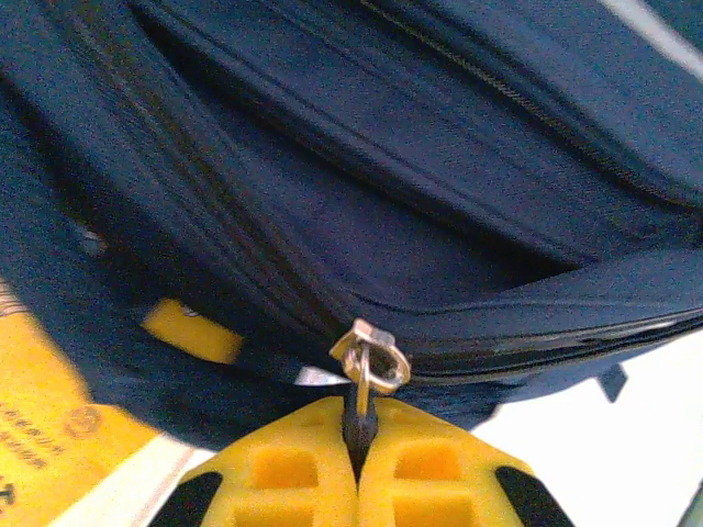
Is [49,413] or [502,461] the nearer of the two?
[502,461]

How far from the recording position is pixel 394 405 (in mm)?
87

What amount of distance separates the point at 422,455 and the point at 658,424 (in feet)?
1.103

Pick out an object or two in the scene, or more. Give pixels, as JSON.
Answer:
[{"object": "student bag", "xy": [417, 165]}]

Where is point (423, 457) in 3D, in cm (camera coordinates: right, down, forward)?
(1.2, 3.3, 7.2)

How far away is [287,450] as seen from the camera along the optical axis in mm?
72

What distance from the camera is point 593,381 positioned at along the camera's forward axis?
281 mm

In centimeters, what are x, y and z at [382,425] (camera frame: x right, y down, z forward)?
(0.6, 3.0, 7.9)

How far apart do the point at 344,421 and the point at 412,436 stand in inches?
0.52

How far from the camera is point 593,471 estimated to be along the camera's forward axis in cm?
27.2

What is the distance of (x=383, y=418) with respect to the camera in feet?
0.266

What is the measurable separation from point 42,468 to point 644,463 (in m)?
0.356

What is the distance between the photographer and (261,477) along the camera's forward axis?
67mm

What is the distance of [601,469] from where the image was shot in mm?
276

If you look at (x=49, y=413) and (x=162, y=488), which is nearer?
(x=49, y=413)

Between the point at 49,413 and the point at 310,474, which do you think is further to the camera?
the point at 49,413

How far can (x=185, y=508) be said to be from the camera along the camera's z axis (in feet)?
0.182

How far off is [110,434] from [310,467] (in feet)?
0.258
